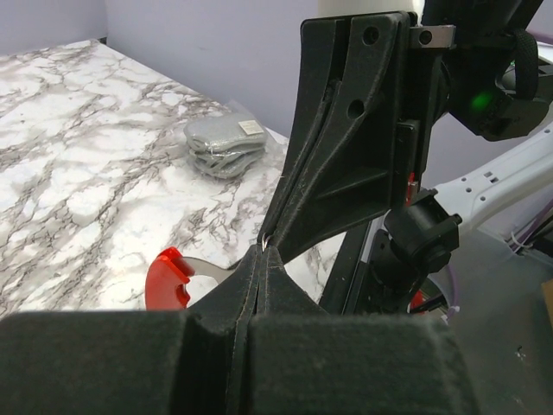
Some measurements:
How far away from the viewer does pixel (524, 398) sit?
A: 17.2 inches B: 34.7 inches
A
How far away from the viewer does pixel (181, 130) sit?
A: 45.3 inches B: 24.8 inches
B
How far away from the viewer does pixel (501, 298) sit?
A: 40.3 inches B: 6.6 inches C: 12.1 inches D: 22.1 inches
D
How far away from the viewer does pixel (282, 46) sit?
A: 40.0 inches B: 60.1 inches C: 26.6 inches
C
How far away from the viewer does pixel (381, 174) sit?
A: 27.5 inches B: 7.2 inches C: 14.0 inches D: 53.9 inches
B
How far away from the viewer does pixel (121, 177) sit?
A: 7.6 inches B: 31.4 inches C: 19.5 inches D: 12.2 inches
C
For this image, determine the depth of pixel (292, 371).
A: 2.6 inches B: 0.6 inches C: 1.2 inches D: 0.3 inches
C
Now find how far pixel (524, 398) is from pixel (121, 177).
A: 41.7 inches B: 8.7 inches C: 24.7 inches D: 14.6 inches
C
